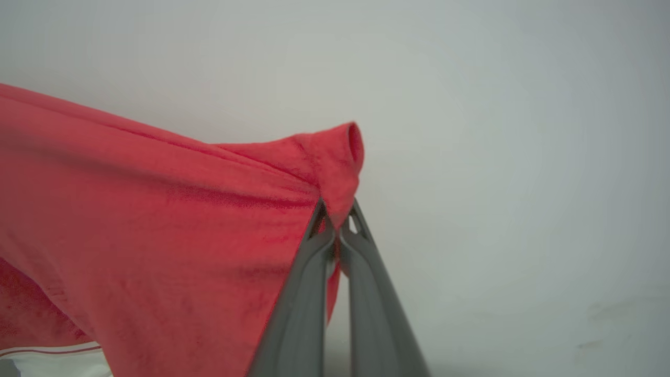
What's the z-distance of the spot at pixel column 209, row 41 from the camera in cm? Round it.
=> 24 centimeters
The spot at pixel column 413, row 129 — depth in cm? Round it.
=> 26 centimeters
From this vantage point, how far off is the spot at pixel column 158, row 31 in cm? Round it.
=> 24 centimeters
